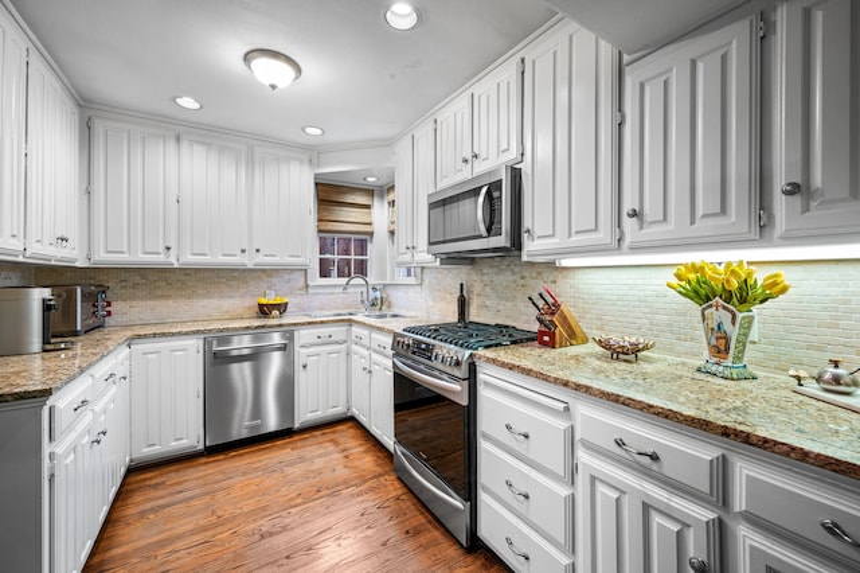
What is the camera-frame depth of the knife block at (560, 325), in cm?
186.7
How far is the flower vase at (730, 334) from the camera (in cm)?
131.1
